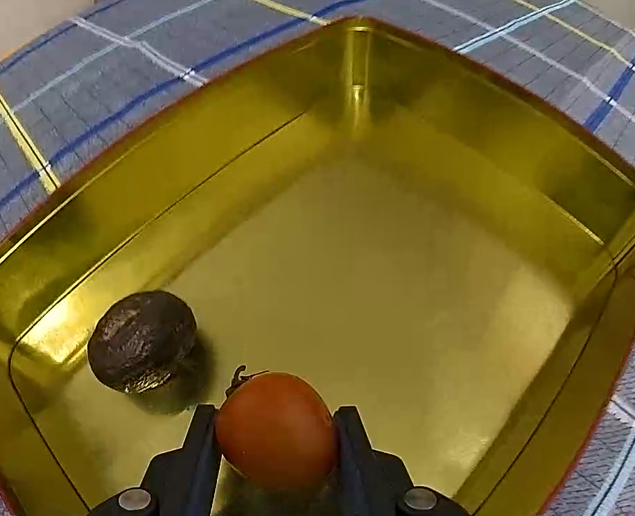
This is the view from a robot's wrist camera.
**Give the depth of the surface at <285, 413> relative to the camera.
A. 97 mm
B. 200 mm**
A

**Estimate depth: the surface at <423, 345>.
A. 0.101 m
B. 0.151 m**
B

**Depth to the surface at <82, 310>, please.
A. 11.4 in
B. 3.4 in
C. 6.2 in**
C

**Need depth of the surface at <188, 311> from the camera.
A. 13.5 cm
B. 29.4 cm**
A

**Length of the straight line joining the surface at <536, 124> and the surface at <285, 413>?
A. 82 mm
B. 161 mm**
B

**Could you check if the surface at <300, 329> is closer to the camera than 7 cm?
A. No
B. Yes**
A

